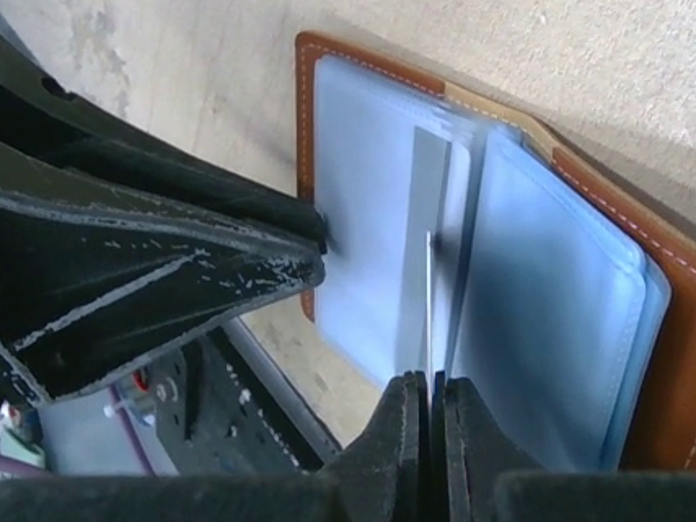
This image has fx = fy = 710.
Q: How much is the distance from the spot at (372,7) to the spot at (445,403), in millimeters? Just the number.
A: 120
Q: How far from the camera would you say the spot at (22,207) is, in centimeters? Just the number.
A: 16.7
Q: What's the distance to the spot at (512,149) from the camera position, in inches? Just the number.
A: 5.7
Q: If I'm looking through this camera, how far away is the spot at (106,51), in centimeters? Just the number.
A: 38.0
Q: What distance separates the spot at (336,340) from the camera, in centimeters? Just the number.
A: 23.4
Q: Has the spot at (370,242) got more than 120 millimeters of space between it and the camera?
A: yes
